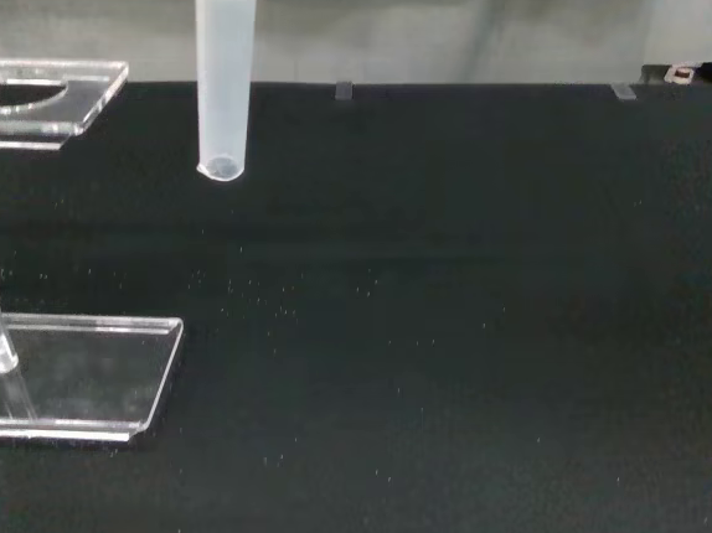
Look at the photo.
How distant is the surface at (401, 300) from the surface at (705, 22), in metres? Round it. 2.20 m.
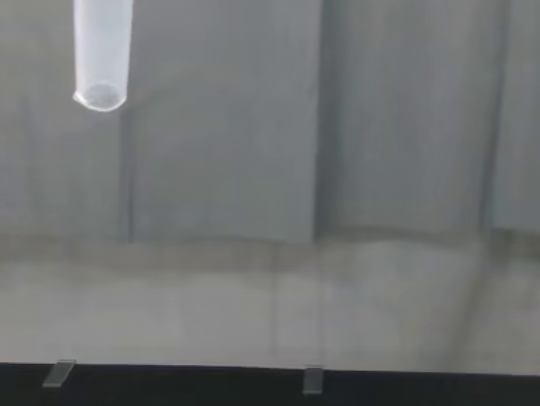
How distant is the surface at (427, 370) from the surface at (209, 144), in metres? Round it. 0.45 m.
